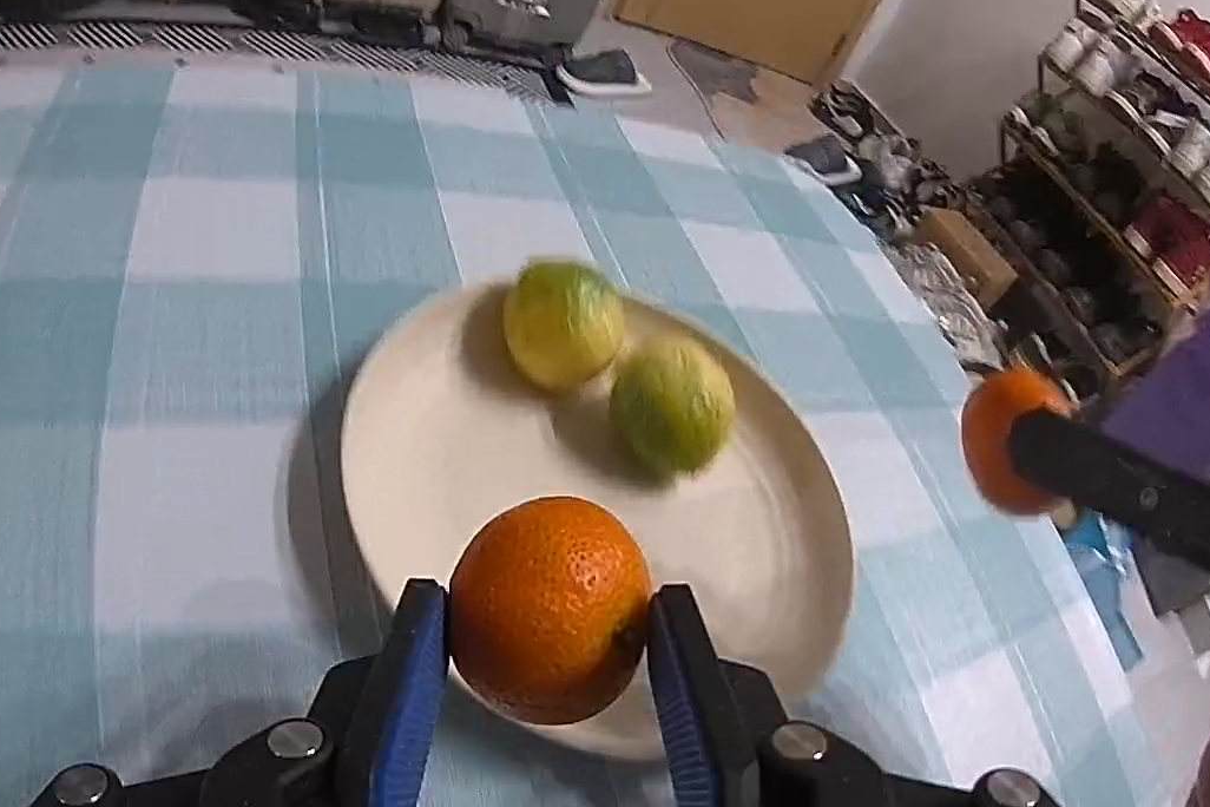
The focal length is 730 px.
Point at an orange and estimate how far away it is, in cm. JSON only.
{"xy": [551, 610], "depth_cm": 12.0}
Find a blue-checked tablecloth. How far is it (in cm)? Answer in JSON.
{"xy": [14, 431], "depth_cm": 23.9}
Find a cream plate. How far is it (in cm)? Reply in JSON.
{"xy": [787, 490], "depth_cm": 35.1}
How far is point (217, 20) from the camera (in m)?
1.552
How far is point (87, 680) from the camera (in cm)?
19.8
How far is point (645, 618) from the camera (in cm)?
12.8
